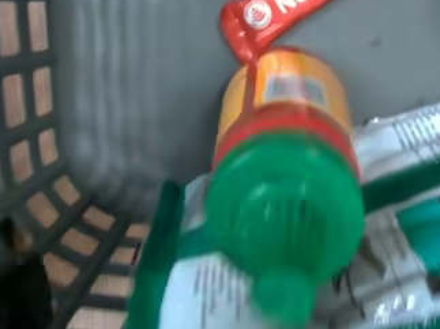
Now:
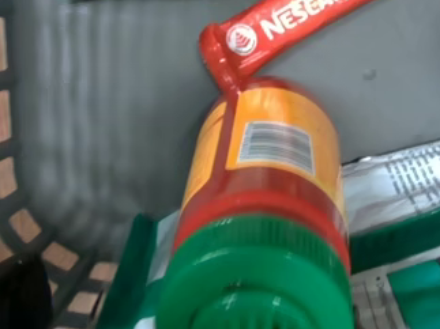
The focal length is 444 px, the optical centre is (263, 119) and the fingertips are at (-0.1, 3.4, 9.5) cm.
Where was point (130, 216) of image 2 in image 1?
[159, 183]
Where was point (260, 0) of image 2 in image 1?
out of view
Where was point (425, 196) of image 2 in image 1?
[428, 147]
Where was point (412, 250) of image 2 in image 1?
[416, 191]
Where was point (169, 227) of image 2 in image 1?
[197, 186]
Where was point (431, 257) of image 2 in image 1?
[433, 196]
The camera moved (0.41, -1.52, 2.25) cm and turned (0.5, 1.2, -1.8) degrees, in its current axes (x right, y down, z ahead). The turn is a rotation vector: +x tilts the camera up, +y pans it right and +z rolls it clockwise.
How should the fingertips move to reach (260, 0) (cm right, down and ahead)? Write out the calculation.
Same point in image 1: out of view, so can't triangulate
Depth ≈ 20.7 cm
Right of the camera = (x - centre x) × depth / focal length = (260 - 263) × 20.7 / 444 = -0.1 cm
Down from the camera = (y - centre y) × depth / focal length = (0 - 119) × 20.7 / 444 = -5.5 cm
From the fingertips = (right, down, depth) - fingertips = (-0.1, -5.5, 20.7) - (-0.1, 3.4, 9.5) = (0.0, -8.9, 11.2) cm
Between the fingers? no
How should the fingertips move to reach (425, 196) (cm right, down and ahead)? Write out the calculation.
Same point in image 1: (428, 147)
Lens distortion: small
Corrected for the turn = (428, 147) rotated by (-0.5, -1.2, 1.8) degrees = (417, 156)
Shift in y = 156 - 196 = -40 px
Pixels from centre = 156 - 119 = 37 px
Depth = (focal length × move down - pixels from centre × move ahead) / shift = (444 × (-1.52) - 37 × 2.25) / (-40) = (-674.88 - 83.25) / (-40) = -758.13 / (-40) = 19.0 cm
Right of the camera = (x - centre x) × depth / focal length = (425 - 263) × 19.0 / 444 = 6.9 cm
Down from the camera = (y - centre y) × depth / focal length = (196 - 119) × 19.0 / 444 = 3.3 cm
From the fingertips = (right, down, depth) - fingertips = (6.9, 3.3, 19.0) - (-0.1, 3.4, 9.5) = (7.0, -0.1, 9.5) cm
Between the fingers? no
